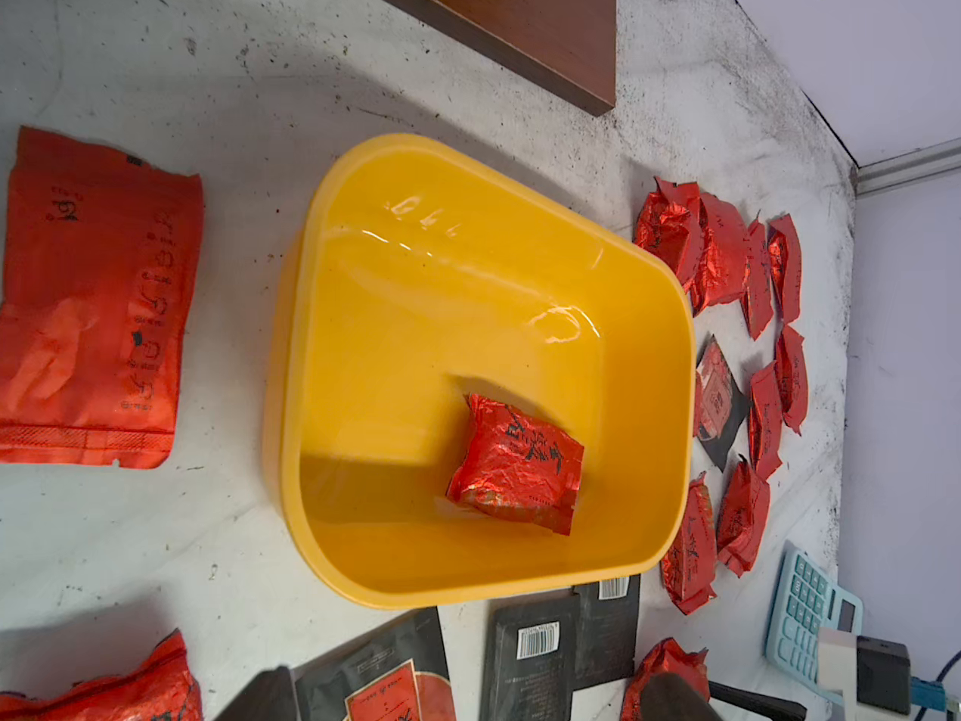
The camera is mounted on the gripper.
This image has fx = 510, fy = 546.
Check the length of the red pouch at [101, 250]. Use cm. Best guess, 10.3 centimetres.
